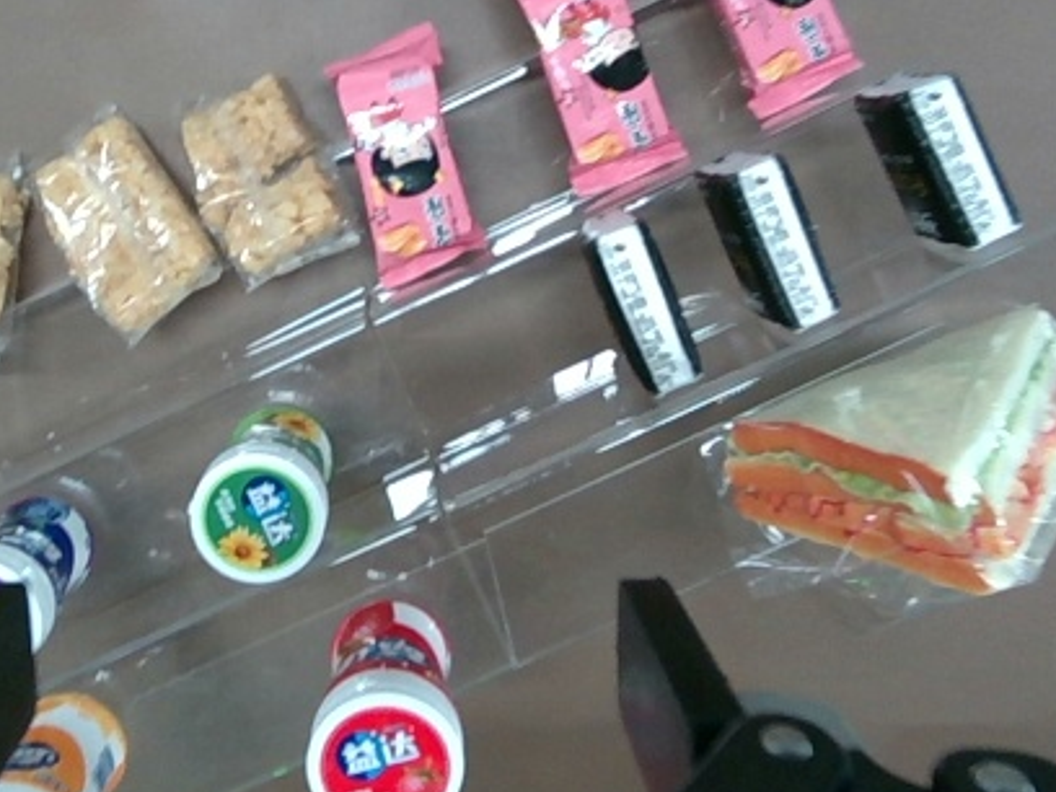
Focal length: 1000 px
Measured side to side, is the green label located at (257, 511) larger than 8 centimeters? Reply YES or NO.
NO

